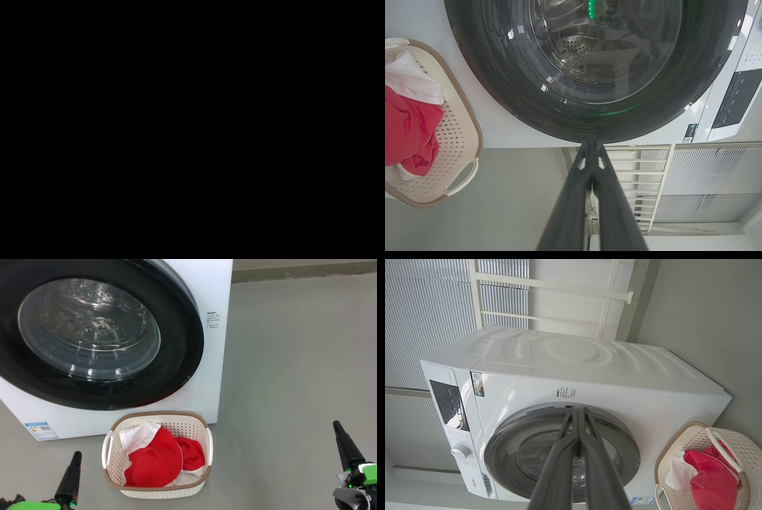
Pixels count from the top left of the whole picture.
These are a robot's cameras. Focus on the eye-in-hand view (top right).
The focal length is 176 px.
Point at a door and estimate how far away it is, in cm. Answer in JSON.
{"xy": [505, 81], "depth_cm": 34.8}
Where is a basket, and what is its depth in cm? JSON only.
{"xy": [465, 110], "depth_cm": 42.6}
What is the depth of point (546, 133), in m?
0.42
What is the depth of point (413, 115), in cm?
33.1
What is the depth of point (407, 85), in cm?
33.9
